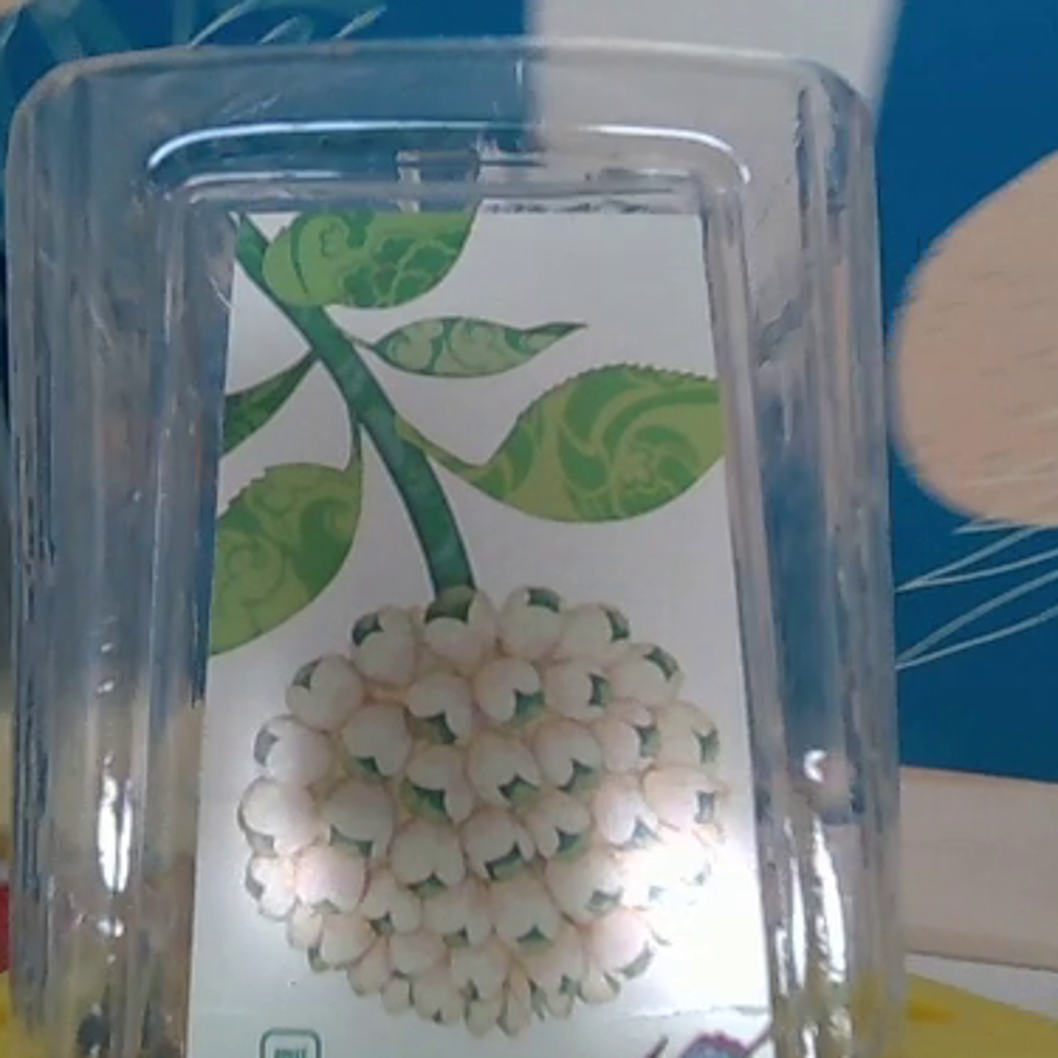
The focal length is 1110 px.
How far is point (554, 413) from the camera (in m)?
0.06
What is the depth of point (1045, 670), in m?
0.51
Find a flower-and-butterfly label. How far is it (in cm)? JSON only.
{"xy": [478, 1042], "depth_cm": 5.3}
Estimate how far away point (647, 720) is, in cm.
5.7
